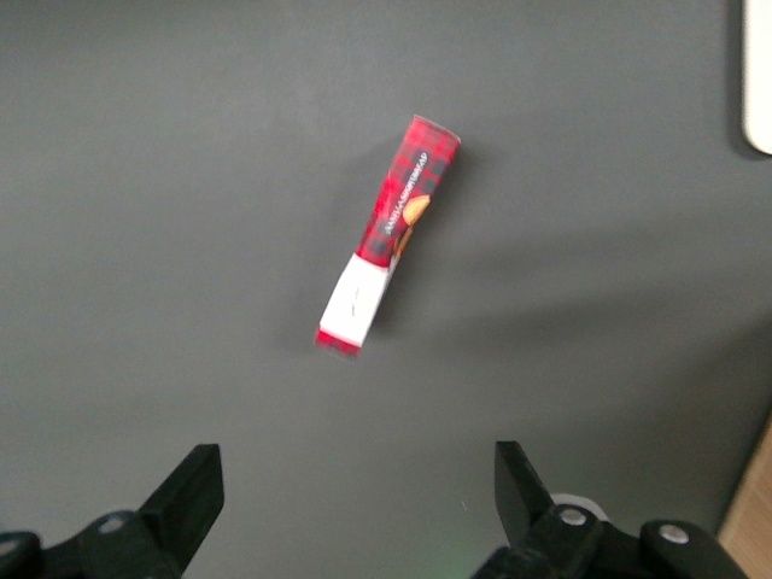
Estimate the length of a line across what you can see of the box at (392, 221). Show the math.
Real size ≈ 20.3 cm
Opposite edges: (331, 347), (438, 127)
Size in pixels = √((438 − 331)² + (347 − 127)²) = 245 px
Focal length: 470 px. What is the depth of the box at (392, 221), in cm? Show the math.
Distance from the camera = focal length × real size ÷ size in pixels = 470 × 20.3 ÷ 245 = 38.9 cm
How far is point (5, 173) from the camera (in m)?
0.497
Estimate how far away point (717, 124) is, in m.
0.432
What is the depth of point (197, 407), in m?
0.562
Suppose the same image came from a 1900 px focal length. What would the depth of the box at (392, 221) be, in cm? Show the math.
Distance from the camera = focal length × real size ÷ size in pixels = 1900 × 20.3 ÷ 245 = 157.4 cm
